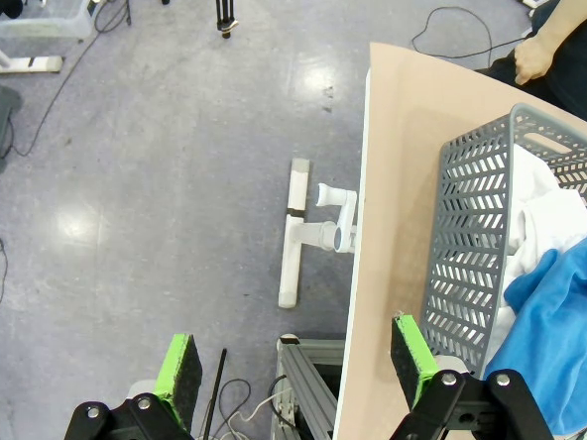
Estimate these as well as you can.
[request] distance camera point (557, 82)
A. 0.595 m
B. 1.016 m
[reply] A.
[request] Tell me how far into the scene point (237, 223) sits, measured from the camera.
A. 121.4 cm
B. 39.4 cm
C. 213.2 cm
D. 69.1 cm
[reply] A.
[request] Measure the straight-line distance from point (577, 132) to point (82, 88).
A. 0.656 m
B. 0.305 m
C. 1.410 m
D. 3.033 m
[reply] C.
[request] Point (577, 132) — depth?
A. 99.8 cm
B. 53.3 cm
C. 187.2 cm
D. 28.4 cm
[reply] D.
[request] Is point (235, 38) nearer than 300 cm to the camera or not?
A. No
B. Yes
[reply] B.
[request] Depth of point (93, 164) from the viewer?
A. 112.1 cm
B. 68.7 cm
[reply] A.
